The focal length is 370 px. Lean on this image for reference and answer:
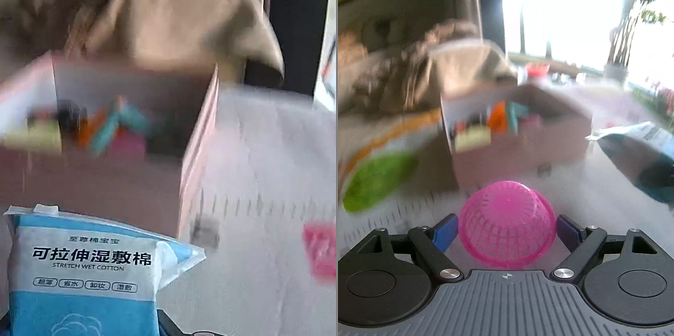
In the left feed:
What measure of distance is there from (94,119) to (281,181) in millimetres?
196

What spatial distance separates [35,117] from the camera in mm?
390

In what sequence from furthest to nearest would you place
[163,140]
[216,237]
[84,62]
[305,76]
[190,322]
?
[305,76], [84,62], [163,140], [216,237], [190,322]

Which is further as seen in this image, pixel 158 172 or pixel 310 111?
pixel 310 111

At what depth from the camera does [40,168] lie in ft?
0.863

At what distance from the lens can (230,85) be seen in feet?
2.514

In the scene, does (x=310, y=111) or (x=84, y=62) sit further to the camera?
(x=310, y=111)

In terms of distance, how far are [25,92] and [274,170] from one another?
0.881 feet

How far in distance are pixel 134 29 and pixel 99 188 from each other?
50.9 cm

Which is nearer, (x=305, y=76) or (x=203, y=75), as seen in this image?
(x=203, y=75)

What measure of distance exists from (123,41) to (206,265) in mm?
555

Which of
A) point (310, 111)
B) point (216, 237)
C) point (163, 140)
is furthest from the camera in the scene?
point (310, 111)

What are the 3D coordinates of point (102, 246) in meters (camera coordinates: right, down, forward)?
(-0.020, 0.024, 0.114)

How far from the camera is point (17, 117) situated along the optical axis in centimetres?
37.7

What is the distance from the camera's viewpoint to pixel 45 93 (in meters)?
0.427

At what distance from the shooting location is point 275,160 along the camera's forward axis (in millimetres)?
382

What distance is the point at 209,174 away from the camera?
355 millimetres

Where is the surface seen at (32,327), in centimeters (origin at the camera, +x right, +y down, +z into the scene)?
(-3.7, 4.5, 9.6)

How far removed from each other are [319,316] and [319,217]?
0.346 feet

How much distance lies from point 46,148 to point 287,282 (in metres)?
0.194

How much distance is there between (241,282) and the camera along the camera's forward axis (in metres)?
0.252

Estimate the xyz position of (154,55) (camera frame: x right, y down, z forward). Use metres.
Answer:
(-0.020, -0.217, 0.713)

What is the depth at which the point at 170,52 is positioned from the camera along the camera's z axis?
719 mm
